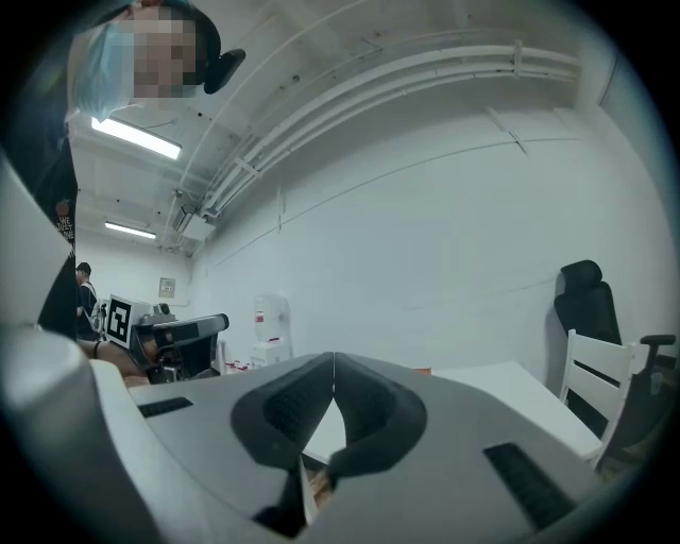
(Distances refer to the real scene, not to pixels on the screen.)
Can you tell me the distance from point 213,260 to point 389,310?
3487mm

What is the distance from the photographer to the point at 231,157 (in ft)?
5.56

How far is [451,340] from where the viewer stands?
0.81 m

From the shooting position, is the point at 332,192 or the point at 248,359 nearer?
the point at 332,192

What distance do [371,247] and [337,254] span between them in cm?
29.2

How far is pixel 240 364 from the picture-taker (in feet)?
5.38

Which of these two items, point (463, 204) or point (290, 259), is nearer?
point (463, 204)

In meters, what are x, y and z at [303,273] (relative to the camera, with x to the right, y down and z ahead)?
(-0.332, 0.021, 1.466)

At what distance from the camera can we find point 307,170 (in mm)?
1696

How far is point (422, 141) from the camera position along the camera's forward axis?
1.06 metres

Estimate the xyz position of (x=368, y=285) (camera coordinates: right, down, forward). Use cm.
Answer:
(20.7, 10.0, 113.2)

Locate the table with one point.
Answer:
(511,388)

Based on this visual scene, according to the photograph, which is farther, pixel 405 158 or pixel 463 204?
pixel 405 158

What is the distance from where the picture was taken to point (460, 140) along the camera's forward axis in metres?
0.89

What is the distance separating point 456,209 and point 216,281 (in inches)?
139.98

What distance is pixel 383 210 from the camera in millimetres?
1158

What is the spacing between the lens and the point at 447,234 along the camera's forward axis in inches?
35.68

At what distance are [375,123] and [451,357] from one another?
217.4cm
